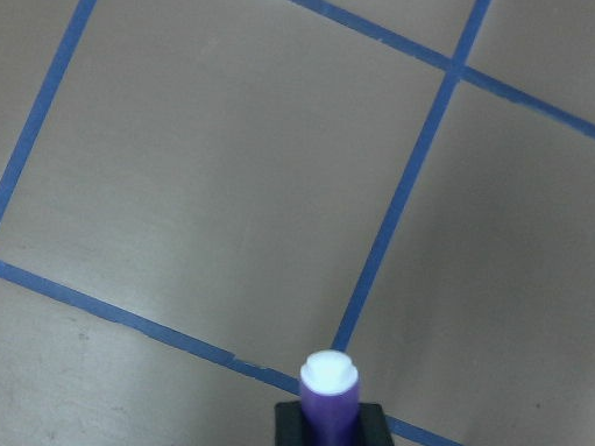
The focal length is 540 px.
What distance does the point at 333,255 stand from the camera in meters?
0.362

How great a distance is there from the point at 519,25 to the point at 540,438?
285 millimetres

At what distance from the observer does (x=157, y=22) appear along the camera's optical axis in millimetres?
361

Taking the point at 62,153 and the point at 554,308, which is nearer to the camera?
the point at 62,153

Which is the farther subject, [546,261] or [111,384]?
[546,261]

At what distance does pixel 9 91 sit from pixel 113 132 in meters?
0.071

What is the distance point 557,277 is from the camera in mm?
375

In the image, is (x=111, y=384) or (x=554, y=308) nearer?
(x=111, y=384)

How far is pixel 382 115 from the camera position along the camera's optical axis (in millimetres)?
371

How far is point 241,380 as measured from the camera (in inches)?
13.81

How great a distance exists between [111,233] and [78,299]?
0.048 m

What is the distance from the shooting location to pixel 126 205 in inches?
13.84

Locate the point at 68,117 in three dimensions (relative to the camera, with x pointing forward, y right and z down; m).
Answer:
(0.352, -0.150, -0.069)

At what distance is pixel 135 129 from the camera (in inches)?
13.99

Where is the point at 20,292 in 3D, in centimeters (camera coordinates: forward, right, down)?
(34.2, -17.8, 4.5)

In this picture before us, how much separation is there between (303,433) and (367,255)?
23.5 centimetres

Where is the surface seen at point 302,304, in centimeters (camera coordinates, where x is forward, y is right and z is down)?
(35.8, 0.3, 5.4)

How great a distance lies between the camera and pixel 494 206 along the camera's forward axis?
1.227 feet

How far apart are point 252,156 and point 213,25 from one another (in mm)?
91

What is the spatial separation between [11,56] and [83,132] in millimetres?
68

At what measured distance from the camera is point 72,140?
13.83 inches
